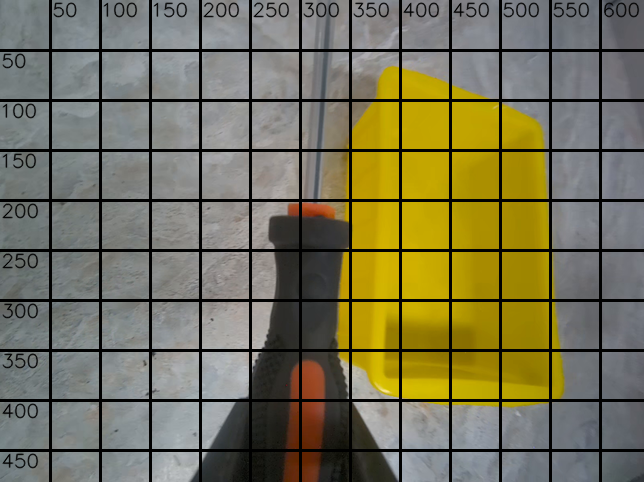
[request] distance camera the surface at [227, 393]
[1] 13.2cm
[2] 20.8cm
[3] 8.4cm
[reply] [2] 20.8cm
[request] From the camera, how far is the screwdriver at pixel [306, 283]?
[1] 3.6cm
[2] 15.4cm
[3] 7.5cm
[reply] [3] 7.5cm
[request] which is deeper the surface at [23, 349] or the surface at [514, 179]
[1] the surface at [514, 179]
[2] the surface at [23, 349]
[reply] [1] the surface at [514, 179]
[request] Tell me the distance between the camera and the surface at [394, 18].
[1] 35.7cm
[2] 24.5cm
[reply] [1] 35.7cm
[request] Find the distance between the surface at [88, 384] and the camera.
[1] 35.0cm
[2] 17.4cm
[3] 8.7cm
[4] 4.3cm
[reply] [2] 17.4cm
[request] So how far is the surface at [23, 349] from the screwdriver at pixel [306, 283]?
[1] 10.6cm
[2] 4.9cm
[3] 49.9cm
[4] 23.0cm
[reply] [4] 23.0cm
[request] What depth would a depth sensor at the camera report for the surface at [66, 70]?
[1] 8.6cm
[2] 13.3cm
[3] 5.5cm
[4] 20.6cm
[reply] [4] 20.6cm
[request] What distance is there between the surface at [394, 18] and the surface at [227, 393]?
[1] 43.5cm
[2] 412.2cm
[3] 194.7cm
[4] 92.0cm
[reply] [1] 43.5cm
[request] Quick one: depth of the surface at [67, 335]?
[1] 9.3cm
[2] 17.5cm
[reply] [2] 17.5cm
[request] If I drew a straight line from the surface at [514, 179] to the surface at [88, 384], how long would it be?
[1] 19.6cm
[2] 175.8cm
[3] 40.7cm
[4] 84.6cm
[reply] [3] 40.7cm
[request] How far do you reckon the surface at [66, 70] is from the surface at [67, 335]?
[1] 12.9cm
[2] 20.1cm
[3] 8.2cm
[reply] [2] 20.1cm
